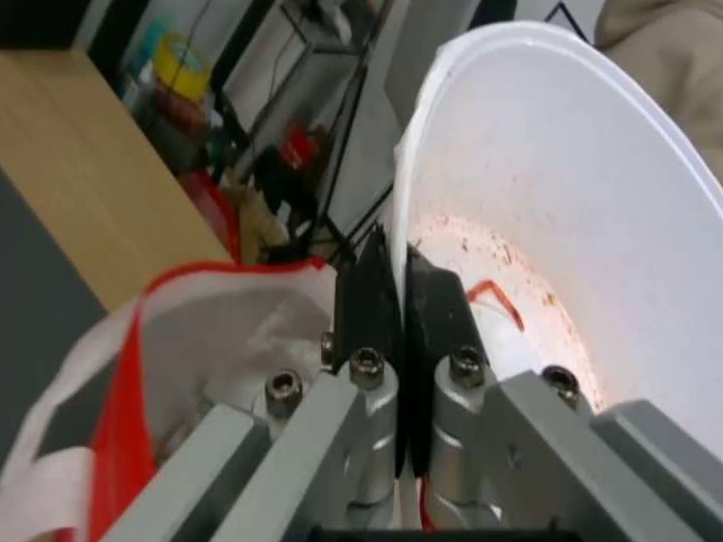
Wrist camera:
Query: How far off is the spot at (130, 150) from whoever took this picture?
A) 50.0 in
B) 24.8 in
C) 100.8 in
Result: B)
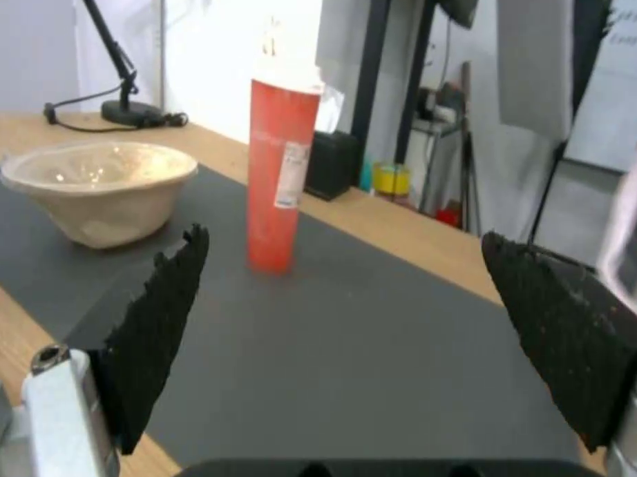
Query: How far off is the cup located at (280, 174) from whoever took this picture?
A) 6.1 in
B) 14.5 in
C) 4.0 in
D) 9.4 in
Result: B)
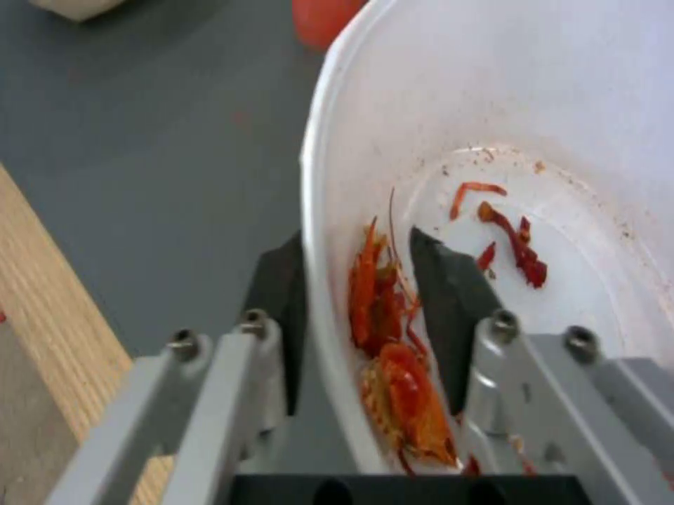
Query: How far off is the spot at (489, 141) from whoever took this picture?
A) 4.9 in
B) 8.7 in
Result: B)
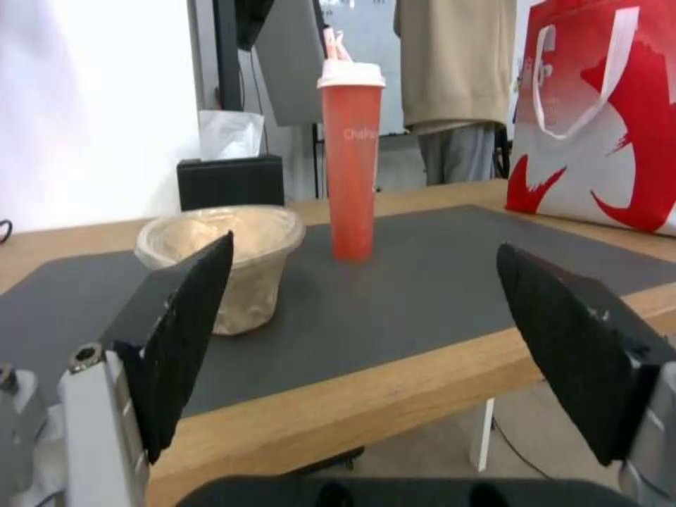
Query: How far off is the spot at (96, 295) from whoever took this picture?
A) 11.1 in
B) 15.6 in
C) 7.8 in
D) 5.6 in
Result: B)
